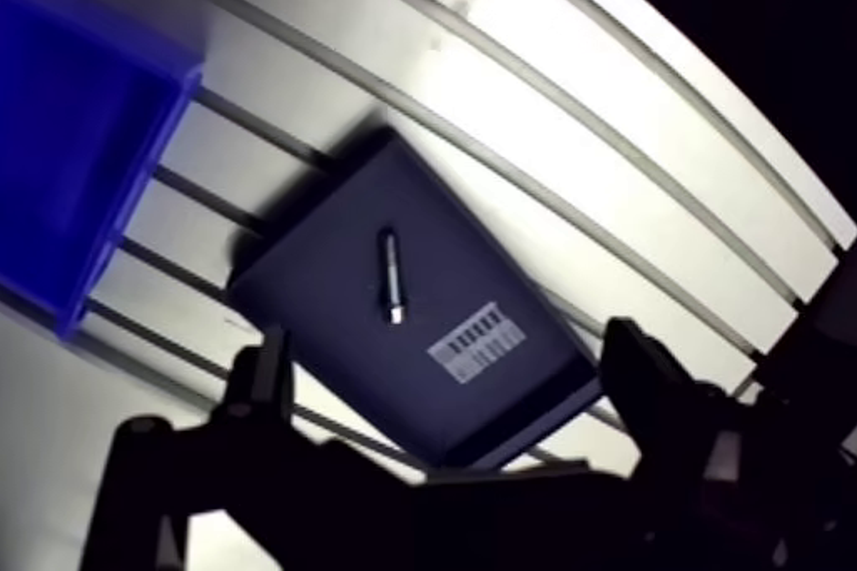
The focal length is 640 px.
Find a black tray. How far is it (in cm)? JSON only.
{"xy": [334, 244], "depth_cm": 35.1}
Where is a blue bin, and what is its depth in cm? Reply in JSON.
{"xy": [52, 146], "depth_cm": 33.1}
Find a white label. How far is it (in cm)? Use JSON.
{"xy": [476, 346], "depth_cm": 37.9}
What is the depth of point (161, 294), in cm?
37.3
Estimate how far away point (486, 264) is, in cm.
35.7
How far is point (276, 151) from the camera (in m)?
0.34
